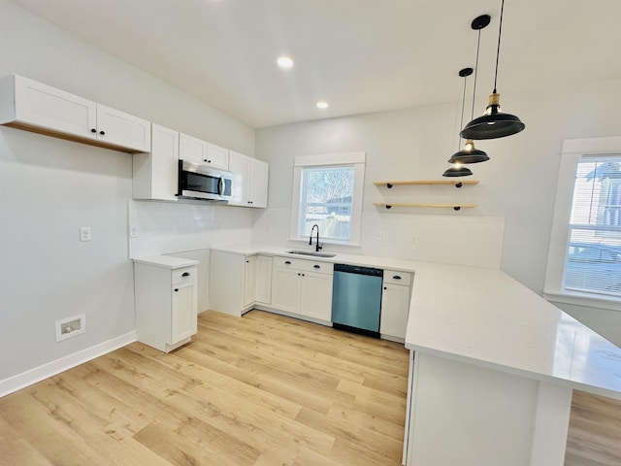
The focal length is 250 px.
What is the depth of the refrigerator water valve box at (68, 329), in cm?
216.6
